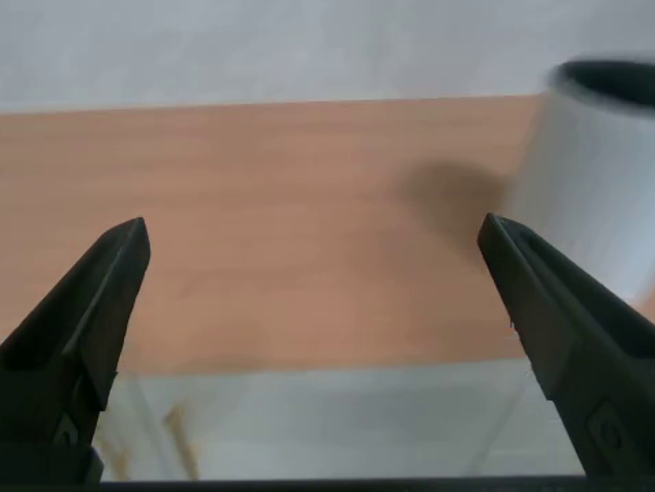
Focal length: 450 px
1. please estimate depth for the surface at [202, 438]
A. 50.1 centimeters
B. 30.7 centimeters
A
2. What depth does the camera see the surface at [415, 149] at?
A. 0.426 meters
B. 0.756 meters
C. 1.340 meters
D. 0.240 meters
B
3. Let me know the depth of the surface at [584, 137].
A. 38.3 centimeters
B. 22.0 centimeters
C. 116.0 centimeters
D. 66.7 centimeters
A
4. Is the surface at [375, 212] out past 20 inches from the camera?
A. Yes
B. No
A
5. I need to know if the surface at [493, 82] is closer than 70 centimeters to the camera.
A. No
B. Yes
A
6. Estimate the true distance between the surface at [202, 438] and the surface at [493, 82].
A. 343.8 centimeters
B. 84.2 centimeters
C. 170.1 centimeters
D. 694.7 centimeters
B
